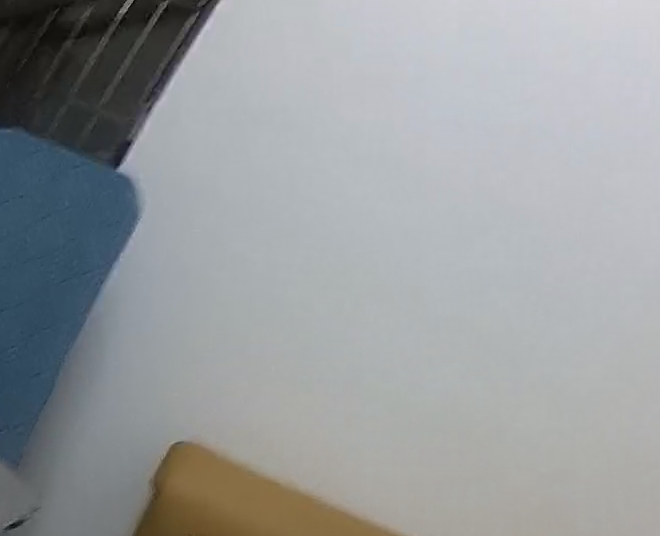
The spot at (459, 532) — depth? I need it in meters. The depth is 1.252 meters.
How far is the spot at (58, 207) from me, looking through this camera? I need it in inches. It's about 44.9 inches away.
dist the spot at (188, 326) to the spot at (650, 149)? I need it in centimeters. Around 94.6 centimeters, point to point.
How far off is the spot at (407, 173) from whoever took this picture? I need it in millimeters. The spot at (407, 173) sits about 1365 millimeters away.
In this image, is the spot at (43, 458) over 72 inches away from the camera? no
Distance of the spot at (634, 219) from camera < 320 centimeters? yes
